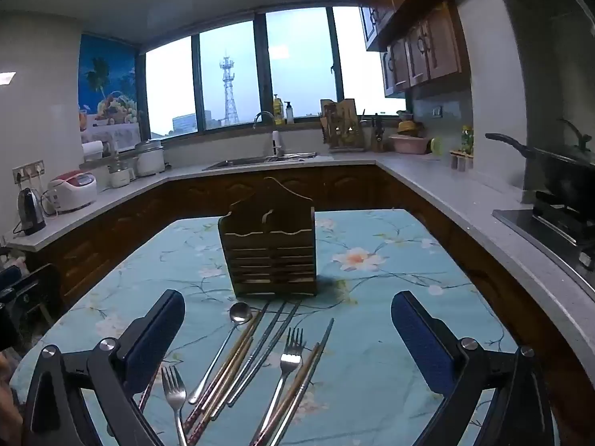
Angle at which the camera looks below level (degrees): 22°
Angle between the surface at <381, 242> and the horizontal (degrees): 0°
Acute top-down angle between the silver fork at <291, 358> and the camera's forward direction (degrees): 15°
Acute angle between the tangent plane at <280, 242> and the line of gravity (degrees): 0°
